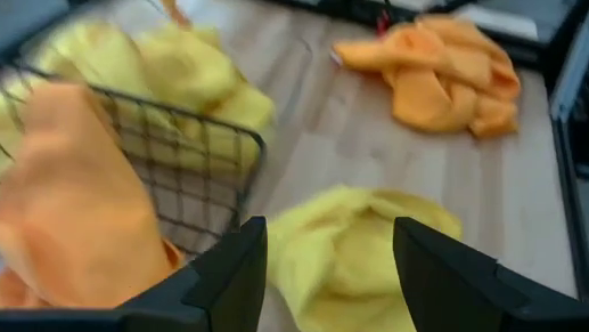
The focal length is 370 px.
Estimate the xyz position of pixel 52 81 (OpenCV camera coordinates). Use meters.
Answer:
(-0.197, -0.069, 0.301)

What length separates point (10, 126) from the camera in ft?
1.315

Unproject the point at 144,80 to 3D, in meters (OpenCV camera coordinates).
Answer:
(-0.140, -0.080, 0.344)

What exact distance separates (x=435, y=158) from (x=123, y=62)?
36.1 centimetres

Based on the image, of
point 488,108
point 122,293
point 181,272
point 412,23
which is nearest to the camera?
point 181,272

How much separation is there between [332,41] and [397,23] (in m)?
0.119

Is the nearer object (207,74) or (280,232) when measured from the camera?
(280,232)

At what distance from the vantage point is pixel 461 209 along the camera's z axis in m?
0.408

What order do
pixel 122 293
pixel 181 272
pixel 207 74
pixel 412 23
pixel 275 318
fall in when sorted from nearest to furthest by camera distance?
pixel 181 272
pixel 122 293
pixel 275 318
pixel 207 74
pixel 412 23

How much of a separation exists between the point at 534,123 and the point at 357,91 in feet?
0.835

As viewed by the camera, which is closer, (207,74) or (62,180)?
(62,180)

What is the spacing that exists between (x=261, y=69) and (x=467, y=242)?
35.5 centimetres

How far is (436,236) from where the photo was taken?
0.292ft

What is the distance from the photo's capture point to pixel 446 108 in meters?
0.468

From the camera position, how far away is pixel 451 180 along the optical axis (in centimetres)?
43.4

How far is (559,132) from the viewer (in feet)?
1.656

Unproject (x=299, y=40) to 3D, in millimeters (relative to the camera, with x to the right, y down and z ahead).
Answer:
(7, -202, 595)

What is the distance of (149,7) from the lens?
62.0 cm

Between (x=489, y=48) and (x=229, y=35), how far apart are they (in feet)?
1.287

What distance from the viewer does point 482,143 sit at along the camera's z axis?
1.570 feet

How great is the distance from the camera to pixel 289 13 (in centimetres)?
64.5

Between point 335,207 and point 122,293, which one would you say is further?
point 335,207

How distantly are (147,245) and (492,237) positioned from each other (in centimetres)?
34.2
